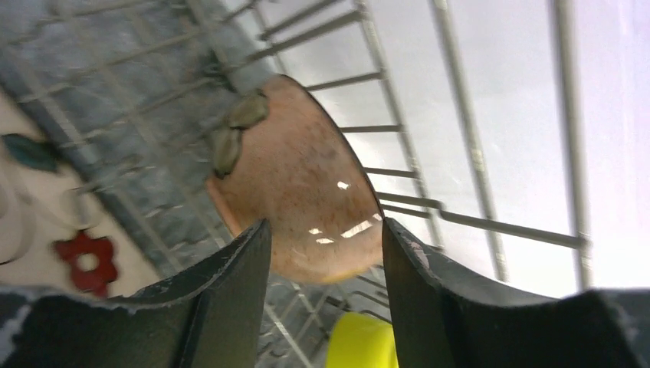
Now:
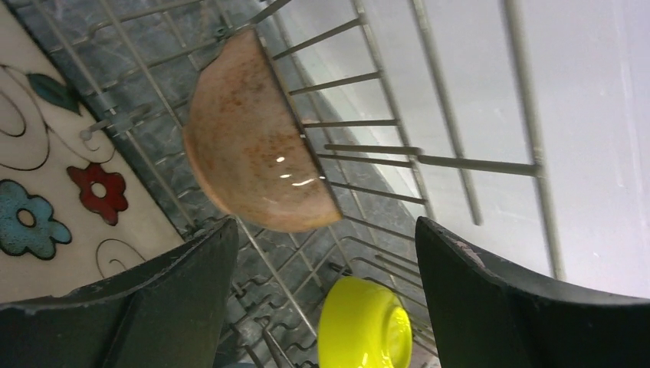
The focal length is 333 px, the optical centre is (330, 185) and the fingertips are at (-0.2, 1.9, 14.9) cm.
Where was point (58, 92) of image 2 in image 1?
[34, 151]
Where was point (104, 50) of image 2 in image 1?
[81, 91]
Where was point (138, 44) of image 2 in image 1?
[121, 83]
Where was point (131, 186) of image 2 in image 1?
[121, 249]
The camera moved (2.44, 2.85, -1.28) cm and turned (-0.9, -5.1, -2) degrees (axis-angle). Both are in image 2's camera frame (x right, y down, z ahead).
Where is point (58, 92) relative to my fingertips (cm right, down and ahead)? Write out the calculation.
In image 1: (34, 151)
Lens distortion: small
Without the rotation = (34, 151) rotated by (0.9, 5.1, 2) degrees = (84, 139)
Shift in y = 139 − 92 = 47 px
Pixels from centre = 139 − 185 = -46 px
Depth = (focal length × move down − pixels from centre × move ahead) / shift = (333 × 2.85 − (-46) × (-1.28)) / 47 = (949.05 − 58.88) / 47 = 890.17 / 47 = 18.9 cm
Right of the camera ≈ -15.7 cm
Down from the camera ≈ -5.3 cm
From the fingertips = (right, down, depth) − fingertips = (-15.7, -5.3, 18.9) − (-0.2, 1.9, 14.9) = (-15.5, -7.2, 4.0) cm
Between the fingers? no
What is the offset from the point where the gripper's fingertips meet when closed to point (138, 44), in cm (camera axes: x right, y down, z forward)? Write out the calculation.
In image 1: (121, 83)
Lens distortion: small
Without the rotation = (121, 83) rotated by (0.9, 5.1, 2) degrees = (163, 76)
Shift in y = 76 − 44 = 32 px
Pixels from centre = 76 − 185 = -109 px
Depth = (focal length × move down − pixels from centre × move ahead) / shift = (333 × 2.85 − (-109) × (-1.28)) / 32 = (949.05 − 139.52) / 32 = 809.53 / 32 = 25.3 cm
Right of the camera ≈ -14.8 cm
Down from the camera ≈ -10.9 cm
From the fingertips = (right, down, depth) − fingertips = (-14.8, -10.9, 25.3) − (-0.2, 1.9, 14.9) = (-14.6, -12.8, 10.4) cm
Between the fingers? no
